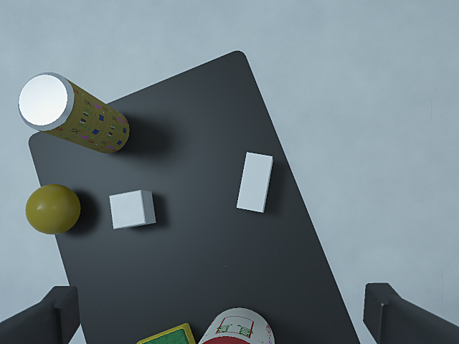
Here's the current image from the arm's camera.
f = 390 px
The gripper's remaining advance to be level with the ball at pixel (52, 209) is 10.7 in.
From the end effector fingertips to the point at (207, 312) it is 12.3 in.
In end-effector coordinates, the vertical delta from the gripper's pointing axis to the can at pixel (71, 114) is 2.3 in up.
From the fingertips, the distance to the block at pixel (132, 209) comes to 11.7 in.
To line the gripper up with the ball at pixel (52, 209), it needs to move 7.1 in left.
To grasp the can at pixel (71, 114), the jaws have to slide left.
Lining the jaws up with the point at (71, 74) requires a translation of 7.4 in left and 4.0 in up.
